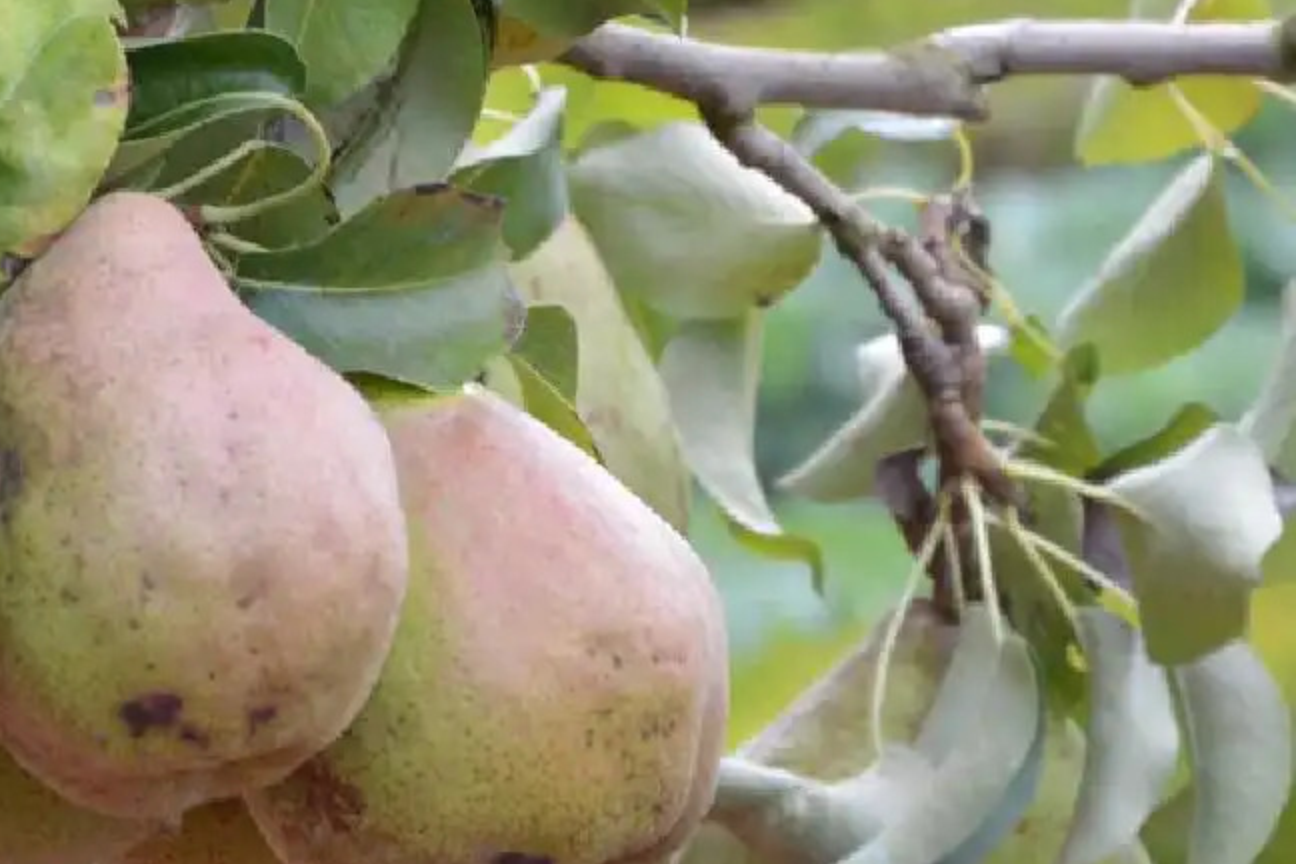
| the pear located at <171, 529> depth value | 646 mm |
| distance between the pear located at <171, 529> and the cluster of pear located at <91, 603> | 15 mm |
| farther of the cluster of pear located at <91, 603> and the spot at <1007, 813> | the spot at <1007, 813> |
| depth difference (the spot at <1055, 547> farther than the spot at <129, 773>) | 378 mm |
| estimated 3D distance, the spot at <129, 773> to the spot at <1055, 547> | 420 mm |
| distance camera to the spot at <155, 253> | 677 mm |
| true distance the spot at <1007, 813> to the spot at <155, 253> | 380 mm |
